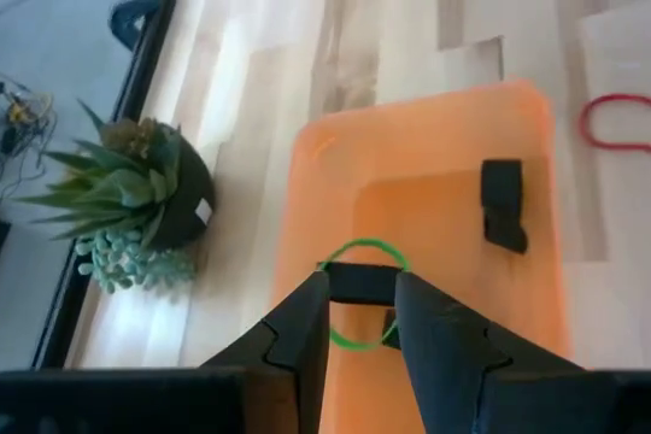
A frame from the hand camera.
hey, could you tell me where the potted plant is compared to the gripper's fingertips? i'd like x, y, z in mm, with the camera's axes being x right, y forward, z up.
(-126, 126, 36)
